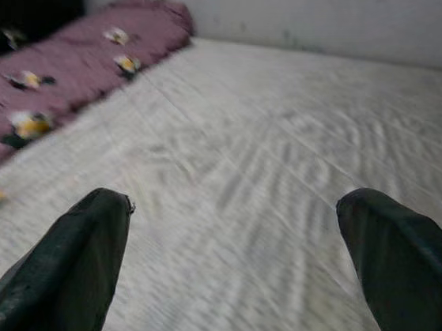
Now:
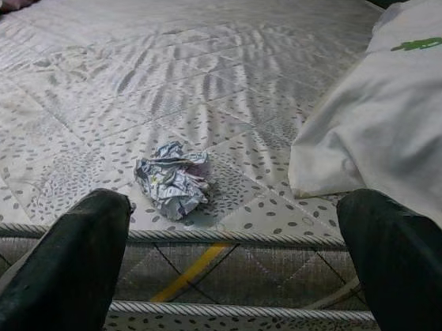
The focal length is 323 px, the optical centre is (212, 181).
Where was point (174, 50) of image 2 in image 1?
[284, 148]
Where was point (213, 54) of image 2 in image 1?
[324, 160]
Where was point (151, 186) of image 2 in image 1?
out of view
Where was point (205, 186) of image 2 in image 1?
out of view
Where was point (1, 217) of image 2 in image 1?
out of view
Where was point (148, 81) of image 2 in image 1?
[251, 198]
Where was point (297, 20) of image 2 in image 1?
[433, 108]
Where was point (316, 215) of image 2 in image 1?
out of view
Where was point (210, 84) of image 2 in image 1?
[315, 214]
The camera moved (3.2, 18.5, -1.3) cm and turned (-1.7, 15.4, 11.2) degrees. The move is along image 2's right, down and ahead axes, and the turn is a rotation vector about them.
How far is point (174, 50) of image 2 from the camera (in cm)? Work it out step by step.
Same point in image 1: (284, 148)
Lens distortion: small
Without the rotation = (284, 148) rotated by (1.7, -15.4, -11.2) degrees = (188, 134)
Shift in y = 134 - 50 = 84 px
Pixels from centre = 134 - 181 = -47 px
Depth = (focal length × move down - pixels from centre × move ahead) / shift = (323 × 18.5 - (-47) × (-1.3)) / 84 = (5975.5 - 61.1) / 84 = 5914.4 / 84 = 70.4 cm
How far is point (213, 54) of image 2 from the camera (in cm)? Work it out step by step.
Same point in image 1: (324, 160)
Lens distortion: small
Without the rotation = (324, 160) rotated by (1.7, -15.4, -11.2) degrees = (227, 140)
Shift in y = 140 - 54 = 86 px
Pixels from centre = 140 - 181 = -41 px
Depth = (focal length × move down - pixels from centre × move ahead) / shift = (323 × 18.5 - (-41) × (-1.3)) / 86 = (5975.5 - 53.3) / 86 = 5922.2 / 86 = 68.9 cm
